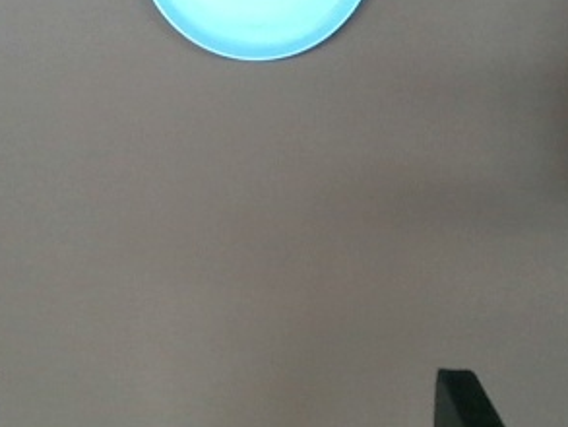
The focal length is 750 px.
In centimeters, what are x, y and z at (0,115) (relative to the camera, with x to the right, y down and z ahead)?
(-23.5, -8.1, 61.0)

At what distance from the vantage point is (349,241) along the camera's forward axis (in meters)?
0.64

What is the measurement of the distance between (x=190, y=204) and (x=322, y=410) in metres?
0.22

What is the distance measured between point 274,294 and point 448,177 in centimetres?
17.8

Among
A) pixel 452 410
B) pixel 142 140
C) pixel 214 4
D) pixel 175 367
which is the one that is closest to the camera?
pixel 452 410

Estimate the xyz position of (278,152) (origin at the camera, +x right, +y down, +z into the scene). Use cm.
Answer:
(-0.5, -5.1, 61.9)

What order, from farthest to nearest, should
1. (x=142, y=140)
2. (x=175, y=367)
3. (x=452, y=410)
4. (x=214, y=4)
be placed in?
(x=175, y=367)
(x=142, y=140)
(x=214, y=4)
(x=452, y=410)

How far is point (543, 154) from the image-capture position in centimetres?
61.9

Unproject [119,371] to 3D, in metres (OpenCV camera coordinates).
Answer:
(-0.147, 0.139, 0.682)

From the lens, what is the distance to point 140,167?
0.62 metres

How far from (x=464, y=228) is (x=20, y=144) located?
37.8cm

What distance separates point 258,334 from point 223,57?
0.798 ft

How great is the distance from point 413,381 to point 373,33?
30.6cm

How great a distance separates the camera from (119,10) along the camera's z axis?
0.58m

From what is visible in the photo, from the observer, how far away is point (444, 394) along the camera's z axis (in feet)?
0.49

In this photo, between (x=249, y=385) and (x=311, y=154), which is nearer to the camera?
(x=311, y=154)

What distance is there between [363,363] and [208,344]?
5.38 inches

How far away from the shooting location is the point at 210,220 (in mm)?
638

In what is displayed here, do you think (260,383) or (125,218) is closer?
(125,218)

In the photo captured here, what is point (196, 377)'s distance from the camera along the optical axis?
26.92 inches

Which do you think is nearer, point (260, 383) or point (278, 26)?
point (278, 26)

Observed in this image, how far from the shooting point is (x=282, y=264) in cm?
65.0

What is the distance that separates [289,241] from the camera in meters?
0.64
